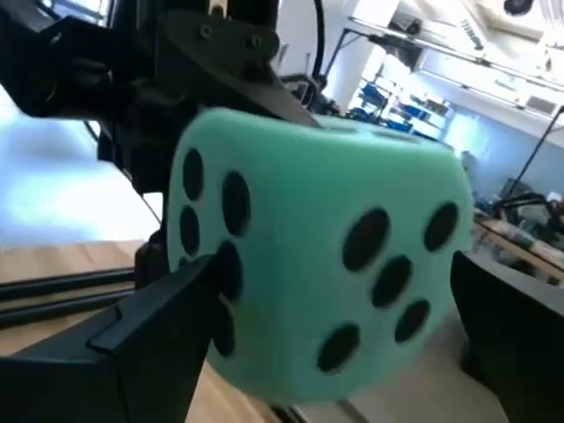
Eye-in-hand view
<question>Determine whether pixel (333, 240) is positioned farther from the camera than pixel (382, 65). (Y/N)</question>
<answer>N.</answer>
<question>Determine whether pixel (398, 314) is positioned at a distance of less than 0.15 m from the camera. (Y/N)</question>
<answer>Y.</answer>
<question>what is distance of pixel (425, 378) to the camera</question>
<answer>2.21 m.</answer>
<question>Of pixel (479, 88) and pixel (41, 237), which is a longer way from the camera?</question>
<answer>Pixel (479, 88).</answer>
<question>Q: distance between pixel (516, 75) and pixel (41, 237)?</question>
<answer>5.34 m.</answer>
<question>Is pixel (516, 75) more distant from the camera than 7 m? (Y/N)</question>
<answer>N.</answer>
